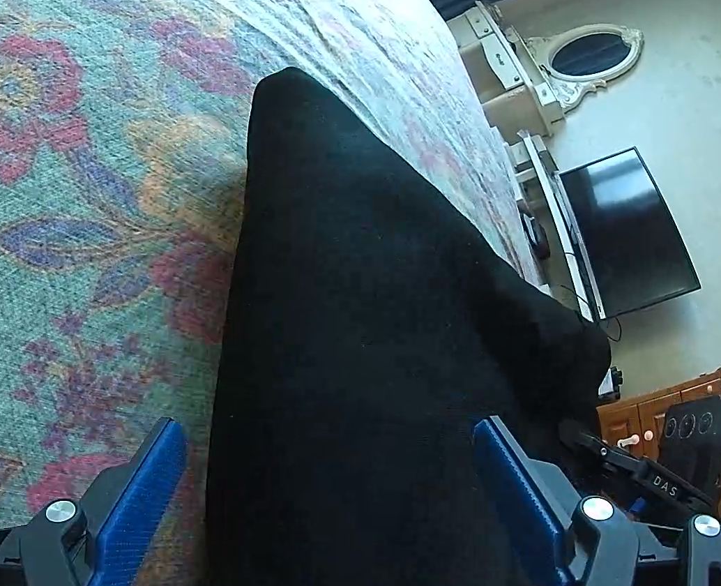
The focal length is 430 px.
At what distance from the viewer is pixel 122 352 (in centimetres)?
12.5

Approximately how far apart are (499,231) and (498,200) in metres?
0.13

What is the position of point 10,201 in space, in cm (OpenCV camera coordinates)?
(-11.2, -3.1, 10.2)

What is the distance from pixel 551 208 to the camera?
204.5 cm

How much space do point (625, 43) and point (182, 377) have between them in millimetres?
3651

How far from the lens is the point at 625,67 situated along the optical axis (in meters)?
2.35

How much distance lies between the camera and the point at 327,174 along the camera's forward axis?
18.3 cm

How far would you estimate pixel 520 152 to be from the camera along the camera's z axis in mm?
2374

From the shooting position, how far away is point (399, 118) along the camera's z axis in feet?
1.55

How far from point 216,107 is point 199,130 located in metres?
0.03

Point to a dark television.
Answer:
(628, 232)

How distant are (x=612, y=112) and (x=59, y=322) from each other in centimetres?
315.1

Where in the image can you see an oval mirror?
[590, 51]

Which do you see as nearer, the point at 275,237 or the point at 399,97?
the point at 275,237

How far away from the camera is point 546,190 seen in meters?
2.10

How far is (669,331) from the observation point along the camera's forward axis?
1816mm

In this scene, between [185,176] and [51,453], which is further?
[185,176]

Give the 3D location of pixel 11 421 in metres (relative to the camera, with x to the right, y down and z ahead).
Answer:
(-0.096, 0.035, 0.086)

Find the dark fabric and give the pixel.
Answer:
(363, 330)

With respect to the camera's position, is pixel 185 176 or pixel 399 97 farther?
pixel 399 97
